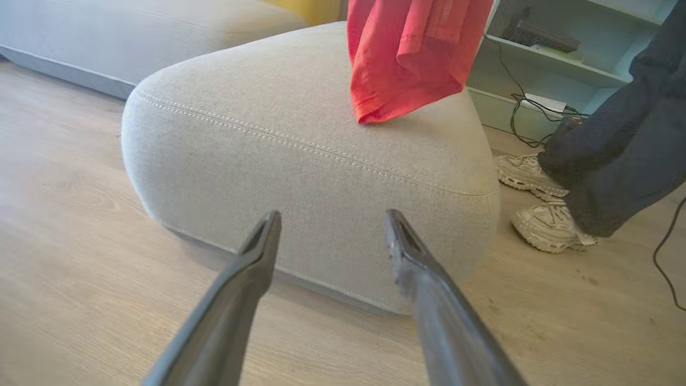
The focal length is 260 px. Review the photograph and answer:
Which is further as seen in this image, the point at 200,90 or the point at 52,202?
the point at 52,202

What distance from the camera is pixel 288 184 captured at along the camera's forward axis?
0.331 meters

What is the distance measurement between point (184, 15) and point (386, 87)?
2.274 feet

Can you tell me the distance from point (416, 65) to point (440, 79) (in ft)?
0.120

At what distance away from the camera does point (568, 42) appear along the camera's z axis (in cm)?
115.2

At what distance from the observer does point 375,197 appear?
1.024ft

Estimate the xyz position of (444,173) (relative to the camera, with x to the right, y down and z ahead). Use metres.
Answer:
(0.123, -0.013, 0.310)

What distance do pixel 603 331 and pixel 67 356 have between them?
1.056 meters

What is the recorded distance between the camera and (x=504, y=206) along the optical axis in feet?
2.928

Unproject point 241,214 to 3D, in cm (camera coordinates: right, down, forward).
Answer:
(-14.2, 4.2, 37.6)

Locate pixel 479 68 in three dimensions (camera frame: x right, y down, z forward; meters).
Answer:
(0.746, -0.620, 1.378)

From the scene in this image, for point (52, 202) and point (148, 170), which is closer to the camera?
point (148, 170)

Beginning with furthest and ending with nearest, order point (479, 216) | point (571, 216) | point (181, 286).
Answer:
point (571, 216) → point (181, 286) → point (479, 216)

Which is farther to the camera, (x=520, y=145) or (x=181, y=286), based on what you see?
(x=520, y=145)

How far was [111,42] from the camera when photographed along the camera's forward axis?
752 millimetres

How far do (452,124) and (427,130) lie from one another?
0.058 meters

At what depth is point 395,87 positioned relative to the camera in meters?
0.313

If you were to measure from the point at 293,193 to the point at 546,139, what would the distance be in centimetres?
158.0

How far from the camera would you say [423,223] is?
12.26 inches

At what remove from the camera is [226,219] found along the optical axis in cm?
39.2

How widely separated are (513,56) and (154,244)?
5.498 ft

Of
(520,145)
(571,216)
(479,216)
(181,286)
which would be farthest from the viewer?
(520,145)

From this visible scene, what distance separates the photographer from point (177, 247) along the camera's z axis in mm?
552
